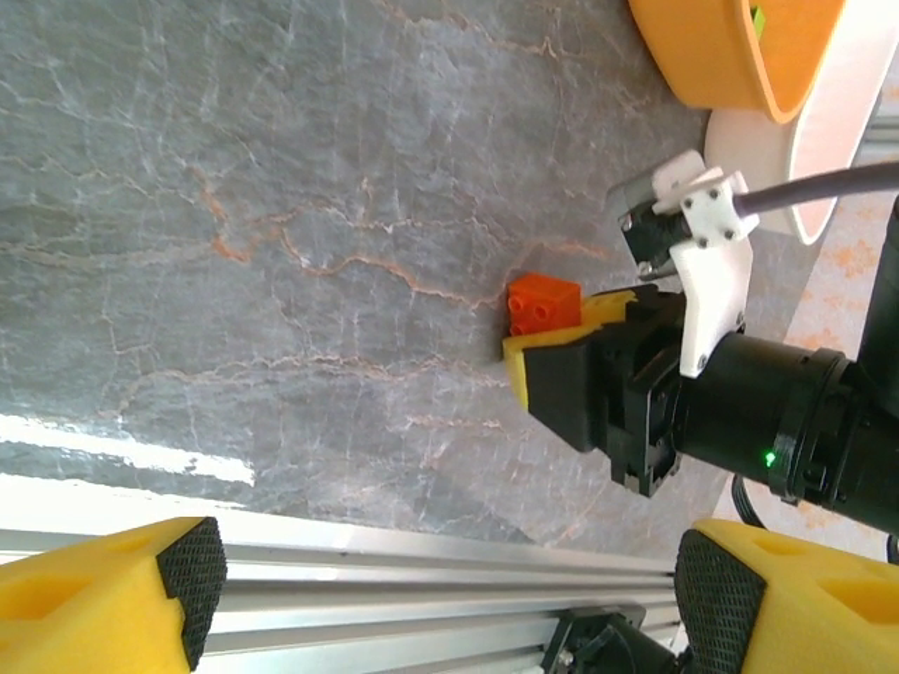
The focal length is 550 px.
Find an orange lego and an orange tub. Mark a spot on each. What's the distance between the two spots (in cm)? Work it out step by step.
Orange lego: at (544, 302), depth: about 27.3 cm
Orange tub: at (710, 55), depth: about 28.3 cm
Offset in the image plane: about 15.6 cm
Depth offset = 28.3 - 27.3 = 1.0 cm
Straight-line distance = sqrt(offset in the image plane^2 + depth offset^2) = sqrt(15.6^2 + 1.0^2) = 15.6 cm
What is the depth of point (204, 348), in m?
0.18
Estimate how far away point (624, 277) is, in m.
0.37
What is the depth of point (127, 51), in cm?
14.4
